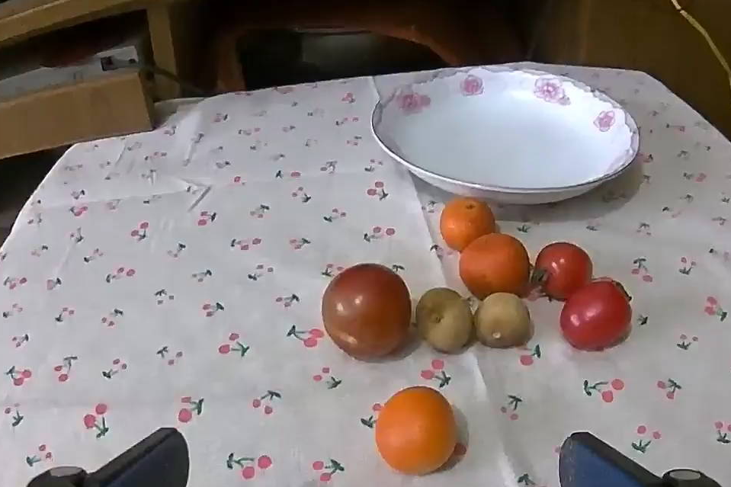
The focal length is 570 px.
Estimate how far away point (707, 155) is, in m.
0.379
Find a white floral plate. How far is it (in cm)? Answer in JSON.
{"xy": [514, 137], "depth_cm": 39.5}
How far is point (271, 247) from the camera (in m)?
0.329
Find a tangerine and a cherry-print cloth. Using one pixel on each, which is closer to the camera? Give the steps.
Tangerine: pixel (417, 429), depth ~ 20.6 cm
Cherry-print cloth: pixel (155, 285), depth ~ 31.0 cm
Depths: 20.6 < 31.0
Closer to the camera: tangerine
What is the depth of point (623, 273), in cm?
29.2
